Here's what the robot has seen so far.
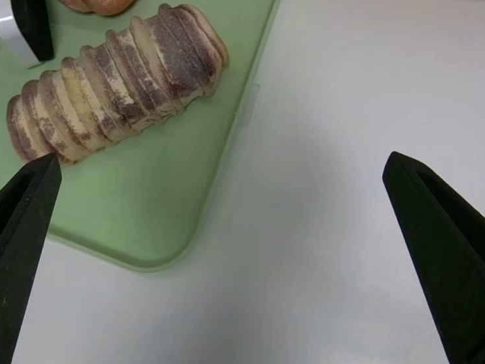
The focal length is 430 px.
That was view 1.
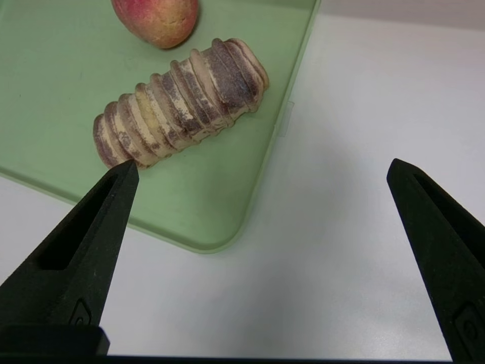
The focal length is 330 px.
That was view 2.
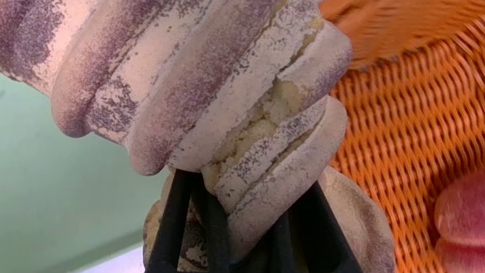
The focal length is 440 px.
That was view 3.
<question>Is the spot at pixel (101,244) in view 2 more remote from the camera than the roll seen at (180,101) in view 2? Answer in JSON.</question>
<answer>{"estimate": false}</answer>
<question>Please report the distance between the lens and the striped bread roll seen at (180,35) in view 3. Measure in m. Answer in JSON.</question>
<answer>{"estimate_m": 0.079}</answer>
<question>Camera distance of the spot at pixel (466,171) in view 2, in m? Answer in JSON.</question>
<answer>{"estimate_m": 0.231}</answer>
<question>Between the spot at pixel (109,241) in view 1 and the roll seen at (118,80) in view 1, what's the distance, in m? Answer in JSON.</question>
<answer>{"estimate_m": 0.104}</answer>
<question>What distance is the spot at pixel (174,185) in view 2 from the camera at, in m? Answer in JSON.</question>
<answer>{"estimate_m": 0.280}</answer>
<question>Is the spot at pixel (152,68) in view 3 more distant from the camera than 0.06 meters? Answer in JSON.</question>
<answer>{"estimate": true}</answer>
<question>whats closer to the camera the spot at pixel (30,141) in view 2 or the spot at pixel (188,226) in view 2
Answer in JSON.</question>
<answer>{"estimate": "spot at pixel (188,226) in view 2"}</answer>
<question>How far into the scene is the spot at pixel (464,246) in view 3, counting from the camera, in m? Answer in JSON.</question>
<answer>{"estimate_m": 0.259}</answer>
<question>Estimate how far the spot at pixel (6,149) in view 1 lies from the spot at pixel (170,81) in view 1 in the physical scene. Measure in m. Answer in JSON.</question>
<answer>{"estimate_m": 0.143}</answer>
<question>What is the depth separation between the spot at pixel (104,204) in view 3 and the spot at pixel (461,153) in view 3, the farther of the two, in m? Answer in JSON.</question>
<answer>{"estimate_m": 0.056}</answer>
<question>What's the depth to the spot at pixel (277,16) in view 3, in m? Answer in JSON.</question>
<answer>{"estimate_m": 0.083}</answer>
